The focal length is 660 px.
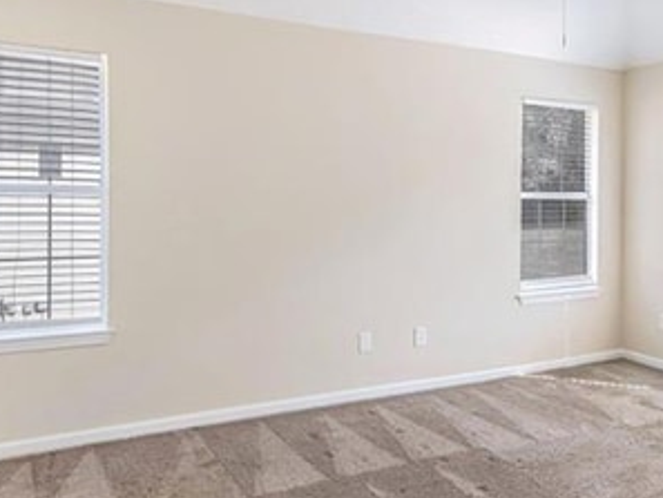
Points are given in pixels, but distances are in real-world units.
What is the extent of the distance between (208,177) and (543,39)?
2602mm

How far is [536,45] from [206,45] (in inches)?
93.6

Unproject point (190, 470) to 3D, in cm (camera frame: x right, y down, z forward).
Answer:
(-66, 110, 367)

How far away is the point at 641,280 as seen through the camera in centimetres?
513

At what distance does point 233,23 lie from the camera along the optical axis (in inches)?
165

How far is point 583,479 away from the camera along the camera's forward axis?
315 cm

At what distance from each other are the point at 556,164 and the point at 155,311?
10.4ft

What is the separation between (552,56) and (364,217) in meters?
2.01

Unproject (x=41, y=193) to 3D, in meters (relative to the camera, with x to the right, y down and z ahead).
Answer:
(-1.53, -0.32, 4.08)

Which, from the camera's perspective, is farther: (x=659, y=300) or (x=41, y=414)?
(x=659, y=300)

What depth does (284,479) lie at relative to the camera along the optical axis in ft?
11.4

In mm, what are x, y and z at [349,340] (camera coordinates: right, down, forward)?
(152, 611, 4614)

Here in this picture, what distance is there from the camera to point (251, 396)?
442cm

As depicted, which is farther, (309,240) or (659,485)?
(309,240)

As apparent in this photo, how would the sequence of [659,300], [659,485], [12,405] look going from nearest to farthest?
[659,485] < [12,405] < [659,300]

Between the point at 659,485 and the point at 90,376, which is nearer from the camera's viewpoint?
the point at 659,485

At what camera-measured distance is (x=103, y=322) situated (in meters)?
4.17

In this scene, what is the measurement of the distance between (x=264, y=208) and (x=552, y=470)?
232 cm

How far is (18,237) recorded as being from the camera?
13.4 ft

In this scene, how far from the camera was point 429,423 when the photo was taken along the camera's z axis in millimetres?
4107

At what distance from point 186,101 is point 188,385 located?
1680 mm

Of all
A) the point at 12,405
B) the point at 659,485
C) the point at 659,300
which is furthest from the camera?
the point at 659,300

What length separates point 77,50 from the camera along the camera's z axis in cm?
398
